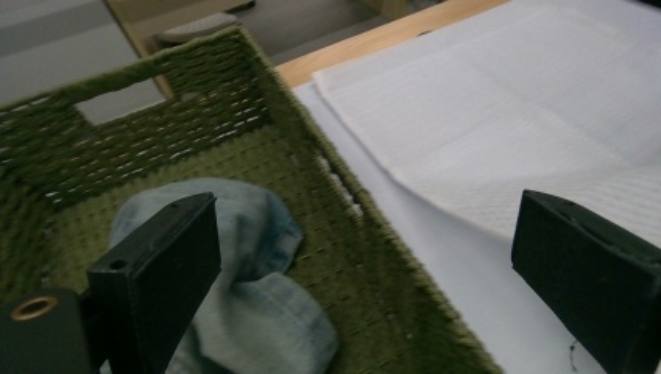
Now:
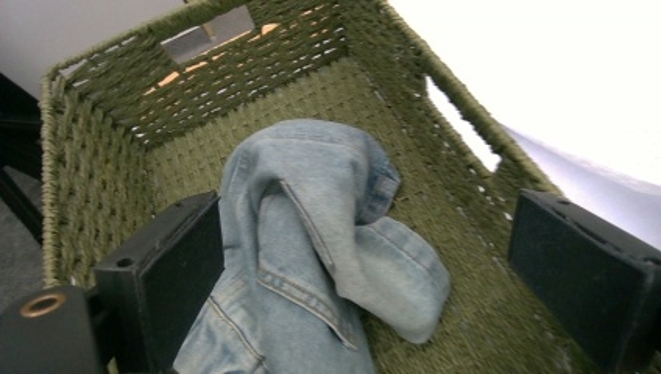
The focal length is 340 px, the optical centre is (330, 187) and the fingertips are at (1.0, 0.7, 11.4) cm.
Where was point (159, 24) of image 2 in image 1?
[73, 87]
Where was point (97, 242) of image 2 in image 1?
out of view
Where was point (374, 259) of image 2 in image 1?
[258, 316]
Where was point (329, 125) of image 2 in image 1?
[233, 183]
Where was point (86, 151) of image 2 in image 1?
out of view
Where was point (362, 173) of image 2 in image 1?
[253, 228]
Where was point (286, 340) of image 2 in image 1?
out of view
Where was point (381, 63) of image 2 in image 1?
[287, 128]
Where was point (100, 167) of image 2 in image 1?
out of view
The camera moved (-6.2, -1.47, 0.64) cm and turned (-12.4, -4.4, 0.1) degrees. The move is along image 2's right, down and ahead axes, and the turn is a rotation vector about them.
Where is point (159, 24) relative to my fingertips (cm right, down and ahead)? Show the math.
In image 1: (73, 87)
Lens distortion: small
With the camera's turn undone = (73, 87) rotated by (12.4, 4.4, -0.1) degrees = (91, 9)
Parallax in x = 91 - 159 = -68 px
Pixels from centre = 91 - 330 = -239 px
Depth = (focal length · move right - pixels from centre · move ahead) / parallax = (340 · (-6.2) - (-239) · 0.64) / (-68) = (-2108 - (-152.96)) / (-68) = -1955.04 / (-68) = 28.8 cm
Right of the camera ≈ -14.7 cm
Down from the camera ≈ -14.0 cm
From the fingertips = (right, down, depth) - fingertips = (-14.7, -14.0, 28.8) - (1.0, 0.7, 11.4) = (-15.7, -14.7, 17.4) cm
Between the fingers? no
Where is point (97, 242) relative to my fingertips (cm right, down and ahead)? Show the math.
In image 1: out of view, so can't triangulate
Depth by eye ≈ 23.2 cm
Right of the camera ≈ -16.1 cm
Down from the camera ≈ 3.8 cm
From the fingertips = (right, down, depth) - fingertips = (-16.1, 3.8, 23.2) - (1.0, 0.7, 11.4) = (-17.1, 3.1, 11.8) cm
Between the fingers? no
